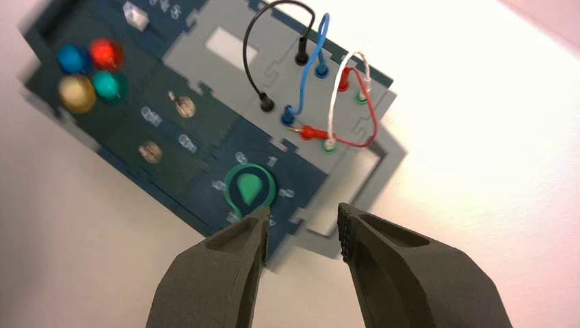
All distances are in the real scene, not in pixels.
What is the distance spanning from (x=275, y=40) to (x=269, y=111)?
73 millimetres

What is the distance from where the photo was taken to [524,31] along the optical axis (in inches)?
13.58

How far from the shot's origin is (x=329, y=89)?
0.276 metres

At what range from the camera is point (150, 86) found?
287 millimetres

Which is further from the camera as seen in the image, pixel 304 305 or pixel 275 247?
pixel 304 305

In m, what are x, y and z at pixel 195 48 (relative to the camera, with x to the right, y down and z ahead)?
(-0.090, -0.117, 0.289)

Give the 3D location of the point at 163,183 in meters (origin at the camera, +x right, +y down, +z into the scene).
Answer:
(-0.114, 0.017, 0.273)

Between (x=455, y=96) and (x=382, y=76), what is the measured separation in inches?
5.02

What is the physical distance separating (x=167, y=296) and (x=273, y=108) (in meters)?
0.224

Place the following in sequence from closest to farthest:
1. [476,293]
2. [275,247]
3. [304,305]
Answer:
[476,293] < [275,247] < [304,305]

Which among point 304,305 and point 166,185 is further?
point 304,305

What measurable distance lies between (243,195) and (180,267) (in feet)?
0.553

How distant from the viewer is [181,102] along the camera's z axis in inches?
11.08

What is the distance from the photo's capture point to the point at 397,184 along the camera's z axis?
333 mm

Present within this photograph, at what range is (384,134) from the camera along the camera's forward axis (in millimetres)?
269

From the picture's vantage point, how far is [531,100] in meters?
0.337

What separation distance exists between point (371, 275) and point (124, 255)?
1.071ft

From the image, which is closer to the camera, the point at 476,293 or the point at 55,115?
the point at 476,293

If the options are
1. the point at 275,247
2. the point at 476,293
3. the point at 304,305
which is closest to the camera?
the point at 476,293

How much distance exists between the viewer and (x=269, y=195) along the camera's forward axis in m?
0.244

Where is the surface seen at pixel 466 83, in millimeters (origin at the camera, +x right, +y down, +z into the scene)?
(216, -98, 343)

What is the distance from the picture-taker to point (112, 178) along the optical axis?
0.350m

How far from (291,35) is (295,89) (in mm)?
56
